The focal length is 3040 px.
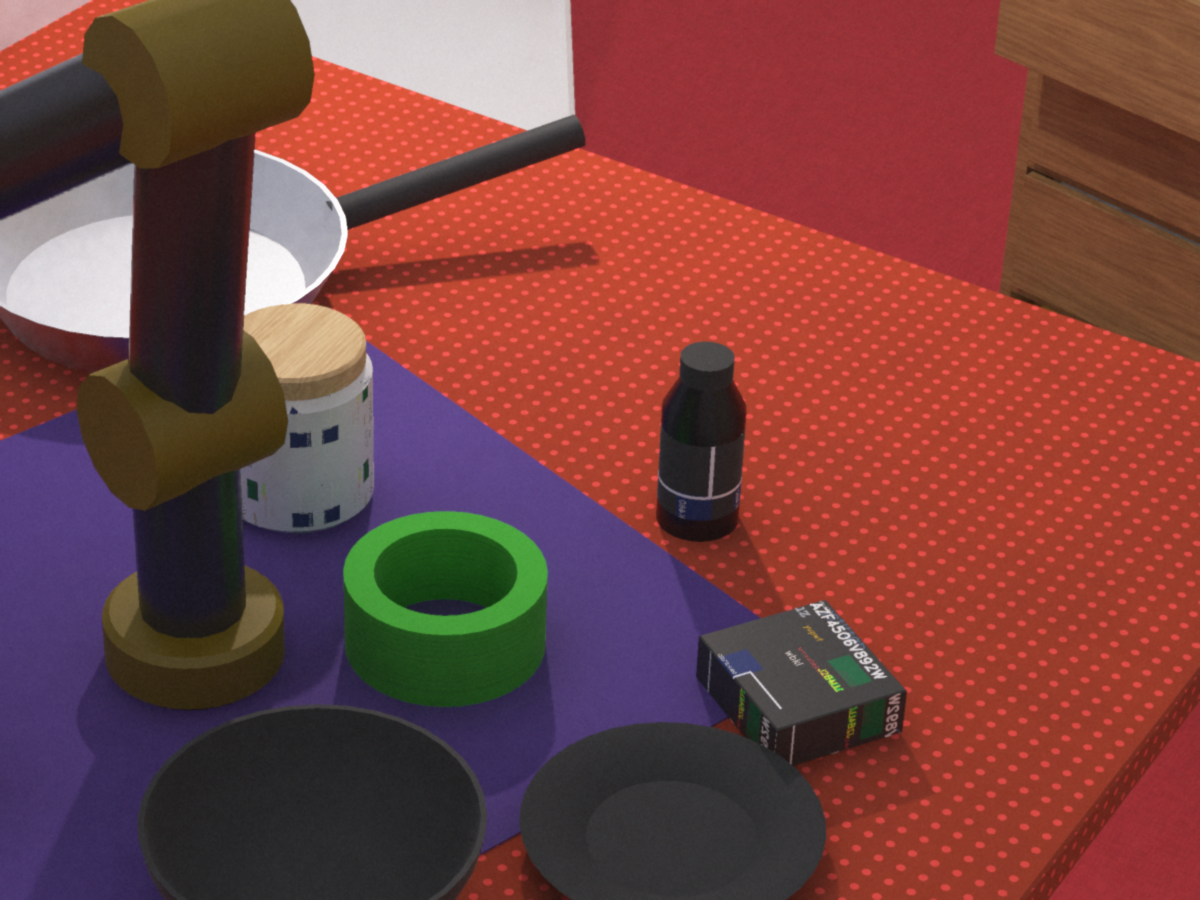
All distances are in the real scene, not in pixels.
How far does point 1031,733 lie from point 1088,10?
124.0 centimetres

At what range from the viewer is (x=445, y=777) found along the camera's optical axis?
4.863ft

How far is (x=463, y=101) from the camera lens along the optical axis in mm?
2924

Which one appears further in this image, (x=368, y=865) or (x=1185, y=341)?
(x=1185, y=341)

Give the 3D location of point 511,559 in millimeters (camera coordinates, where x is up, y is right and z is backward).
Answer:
(-58, -47, -1622)

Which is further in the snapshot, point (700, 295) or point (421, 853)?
point (700, 295)

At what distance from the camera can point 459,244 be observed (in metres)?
1.975

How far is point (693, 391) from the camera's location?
1.673 metres

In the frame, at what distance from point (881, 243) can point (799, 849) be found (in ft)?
7.200

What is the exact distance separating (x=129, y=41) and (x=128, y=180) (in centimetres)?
63.7

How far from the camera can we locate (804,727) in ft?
5.078

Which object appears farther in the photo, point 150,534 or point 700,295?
point 700,295

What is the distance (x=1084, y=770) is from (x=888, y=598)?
167 millimetres

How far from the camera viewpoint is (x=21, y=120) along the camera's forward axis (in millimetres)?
1399

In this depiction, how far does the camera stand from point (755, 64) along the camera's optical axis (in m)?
3.991

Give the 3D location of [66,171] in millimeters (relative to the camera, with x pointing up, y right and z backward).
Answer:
(129, -247, -1405)

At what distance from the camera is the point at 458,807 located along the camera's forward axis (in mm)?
1472
